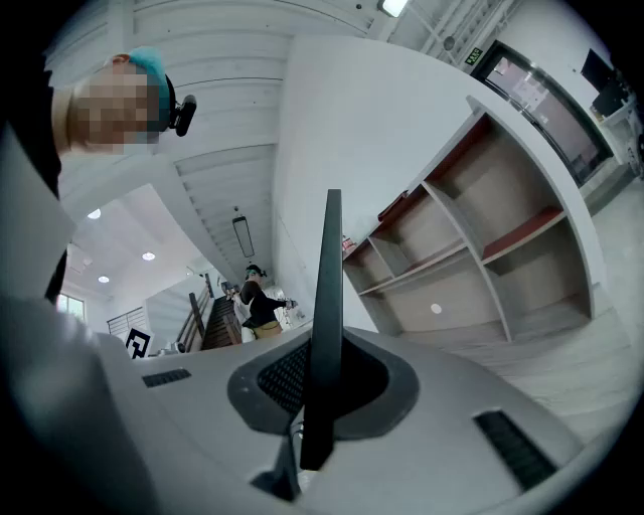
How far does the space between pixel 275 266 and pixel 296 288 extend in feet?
5.341

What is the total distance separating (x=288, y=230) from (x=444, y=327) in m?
1.895

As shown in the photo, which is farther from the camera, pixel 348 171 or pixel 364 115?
pixel 348 171

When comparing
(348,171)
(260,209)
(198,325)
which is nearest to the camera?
(348,171)

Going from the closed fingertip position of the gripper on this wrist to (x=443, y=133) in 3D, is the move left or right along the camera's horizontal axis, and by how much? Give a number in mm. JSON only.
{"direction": "right", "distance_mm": 374}

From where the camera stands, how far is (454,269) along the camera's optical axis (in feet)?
1.483

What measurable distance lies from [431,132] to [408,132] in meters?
0.088

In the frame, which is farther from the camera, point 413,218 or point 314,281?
point 314,281

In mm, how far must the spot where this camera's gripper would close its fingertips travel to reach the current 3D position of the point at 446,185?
533

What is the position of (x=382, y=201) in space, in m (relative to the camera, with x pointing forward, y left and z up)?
(0.635, -0.258, 0.233)

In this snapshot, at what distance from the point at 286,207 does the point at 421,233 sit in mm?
1593

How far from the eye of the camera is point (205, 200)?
163.5 cm

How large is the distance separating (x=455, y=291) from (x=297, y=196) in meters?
1.395

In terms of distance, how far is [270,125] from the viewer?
1229 millimetres

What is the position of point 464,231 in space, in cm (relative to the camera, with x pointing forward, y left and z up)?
(31.4, -36.5, 5.8)

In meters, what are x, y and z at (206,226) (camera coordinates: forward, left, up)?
(2.000, 1.836, 0.421)

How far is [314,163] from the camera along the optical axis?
97.5 centimetres

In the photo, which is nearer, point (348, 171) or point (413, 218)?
point (413, 218)

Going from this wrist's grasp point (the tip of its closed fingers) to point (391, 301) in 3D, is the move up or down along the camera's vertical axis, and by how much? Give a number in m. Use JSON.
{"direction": "down", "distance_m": 0.209}

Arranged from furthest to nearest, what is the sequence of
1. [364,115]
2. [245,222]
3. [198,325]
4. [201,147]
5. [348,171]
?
[198,325], [245,222], [201,147], [348,171], [364,115]

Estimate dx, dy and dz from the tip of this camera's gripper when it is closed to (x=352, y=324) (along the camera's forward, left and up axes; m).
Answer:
(1.161, -0.254, -0.574)

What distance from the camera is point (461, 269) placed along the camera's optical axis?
42.9 cm

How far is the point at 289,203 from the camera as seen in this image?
1.649 meters

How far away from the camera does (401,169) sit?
1.643 ft

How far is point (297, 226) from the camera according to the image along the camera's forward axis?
1.666 metres

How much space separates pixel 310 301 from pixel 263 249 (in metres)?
1.932

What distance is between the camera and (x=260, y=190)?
6.574 ft
